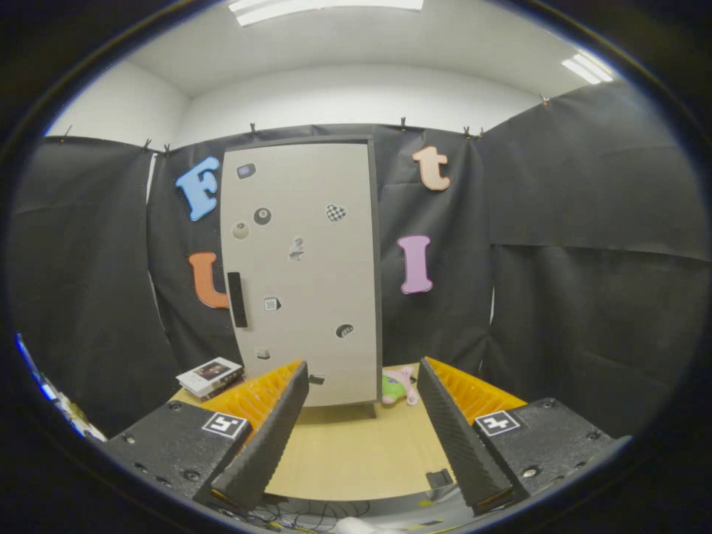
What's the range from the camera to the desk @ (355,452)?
20.6 inches

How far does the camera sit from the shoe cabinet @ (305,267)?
22.8 inches

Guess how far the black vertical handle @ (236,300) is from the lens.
22.0 inches

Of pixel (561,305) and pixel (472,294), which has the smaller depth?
Pixel (561,305)

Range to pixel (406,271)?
49.8 inches

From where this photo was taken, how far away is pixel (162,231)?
45.8 inches

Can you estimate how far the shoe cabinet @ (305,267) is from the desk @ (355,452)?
25.7 inches

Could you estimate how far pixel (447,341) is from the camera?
52.9 inches

